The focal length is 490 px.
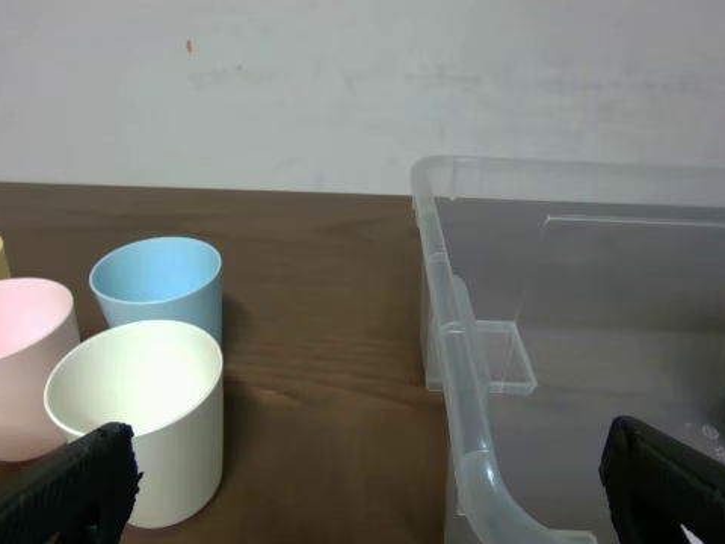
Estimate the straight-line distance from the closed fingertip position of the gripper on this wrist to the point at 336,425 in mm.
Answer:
221

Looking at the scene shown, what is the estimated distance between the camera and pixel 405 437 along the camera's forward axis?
301 millimetres

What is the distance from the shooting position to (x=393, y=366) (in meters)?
0.353

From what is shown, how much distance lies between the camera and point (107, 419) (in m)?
0.256

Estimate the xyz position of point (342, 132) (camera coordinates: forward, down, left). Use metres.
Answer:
(0.558, -0.159, 0.023)

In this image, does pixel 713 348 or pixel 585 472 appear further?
pixel 713 348

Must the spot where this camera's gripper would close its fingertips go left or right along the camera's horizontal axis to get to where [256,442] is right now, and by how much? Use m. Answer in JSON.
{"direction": "left", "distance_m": 0.063}

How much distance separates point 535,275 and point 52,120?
0.556 metres

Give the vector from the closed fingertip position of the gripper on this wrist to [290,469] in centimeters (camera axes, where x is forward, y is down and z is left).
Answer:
(18.3, 7.8, 4.0)

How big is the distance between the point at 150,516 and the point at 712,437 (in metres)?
0.330

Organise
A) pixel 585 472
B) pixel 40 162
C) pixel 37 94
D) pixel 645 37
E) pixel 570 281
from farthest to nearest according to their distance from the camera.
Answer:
pixel 40 162 > pixel 37 94 > pixel 645 37 > pixel 570 281 > pixel 585 472

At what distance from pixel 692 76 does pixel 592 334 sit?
1.078 feet

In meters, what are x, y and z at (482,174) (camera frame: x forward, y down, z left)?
(0.320, -0.063, -0.078)

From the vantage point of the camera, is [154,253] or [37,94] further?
[37,94]

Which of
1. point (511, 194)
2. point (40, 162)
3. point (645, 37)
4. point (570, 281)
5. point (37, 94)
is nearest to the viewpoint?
point (511, 194)

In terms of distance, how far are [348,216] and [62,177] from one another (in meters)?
0.361

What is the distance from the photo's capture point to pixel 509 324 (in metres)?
0.383

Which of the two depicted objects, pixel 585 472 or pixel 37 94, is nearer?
pixel 585 472

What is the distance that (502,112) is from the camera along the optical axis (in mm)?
540

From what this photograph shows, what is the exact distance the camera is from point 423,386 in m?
0.338

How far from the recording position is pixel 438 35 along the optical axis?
0.499m

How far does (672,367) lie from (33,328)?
43.2cm

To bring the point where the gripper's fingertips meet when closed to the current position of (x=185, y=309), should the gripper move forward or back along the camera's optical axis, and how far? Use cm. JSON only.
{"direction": "forward", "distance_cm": 18.8}

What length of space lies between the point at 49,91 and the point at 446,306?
1.872ft

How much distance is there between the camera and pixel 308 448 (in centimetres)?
29.1

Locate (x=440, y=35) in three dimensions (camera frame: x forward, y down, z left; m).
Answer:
(0.499, -0.241, -0.079)

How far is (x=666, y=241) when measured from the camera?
0.349 m
